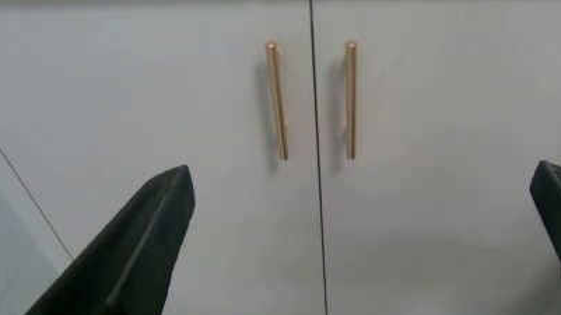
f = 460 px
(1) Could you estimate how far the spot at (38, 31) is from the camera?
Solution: 49 cm.
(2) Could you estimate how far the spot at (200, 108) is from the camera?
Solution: 54 cm.
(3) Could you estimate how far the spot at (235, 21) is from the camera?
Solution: 47 cm.
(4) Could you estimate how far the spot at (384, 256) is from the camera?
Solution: 71 cm.
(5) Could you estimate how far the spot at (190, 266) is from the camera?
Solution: 74 cm.
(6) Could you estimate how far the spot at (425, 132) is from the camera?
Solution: 55 cm.
